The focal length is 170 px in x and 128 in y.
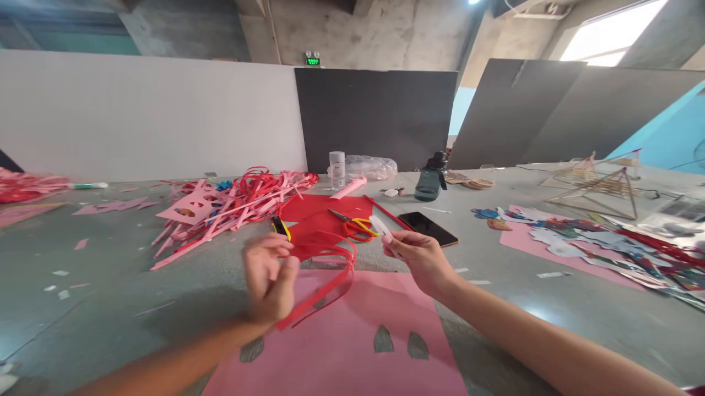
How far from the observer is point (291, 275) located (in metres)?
0.216

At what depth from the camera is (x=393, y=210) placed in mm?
576

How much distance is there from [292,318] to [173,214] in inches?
21.36

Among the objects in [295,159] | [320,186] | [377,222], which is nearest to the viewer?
[377,222]

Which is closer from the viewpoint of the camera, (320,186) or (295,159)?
(320,186)

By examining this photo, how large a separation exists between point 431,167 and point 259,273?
590 millimetres

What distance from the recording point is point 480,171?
3.289ft

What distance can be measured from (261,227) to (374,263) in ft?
1.110

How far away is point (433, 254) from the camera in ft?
0.865

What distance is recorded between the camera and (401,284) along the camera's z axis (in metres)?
0.323

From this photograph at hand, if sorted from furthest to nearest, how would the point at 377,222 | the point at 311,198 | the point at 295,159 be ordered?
the point at 295,159
the point at 311,198
the point at 377,222

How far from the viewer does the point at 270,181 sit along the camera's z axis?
2.017ft

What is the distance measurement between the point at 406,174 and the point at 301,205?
626mm

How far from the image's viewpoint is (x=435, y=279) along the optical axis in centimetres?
23.8

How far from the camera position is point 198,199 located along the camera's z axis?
56.4 centimetres

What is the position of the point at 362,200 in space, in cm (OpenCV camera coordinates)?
(4.2, 1.1, 63.5)

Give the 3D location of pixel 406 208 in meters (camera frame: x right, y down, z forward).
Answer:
(0.191, 0.046, 0.589)

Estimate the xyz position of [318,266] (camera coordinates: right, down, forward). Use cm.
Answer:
(-6.8, 19.1, 36.6)

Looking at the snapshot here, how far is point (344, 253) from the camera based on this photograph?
0.341m

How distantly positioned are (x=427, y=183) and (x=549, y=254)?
0.369 metres

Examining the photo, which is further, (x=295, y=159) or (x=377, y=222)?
(x=295, y=159)

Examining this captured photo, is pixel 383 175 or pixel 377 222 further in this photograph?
pixel 383 175

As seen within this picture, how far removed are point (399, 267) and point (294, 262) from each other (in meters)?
0.239
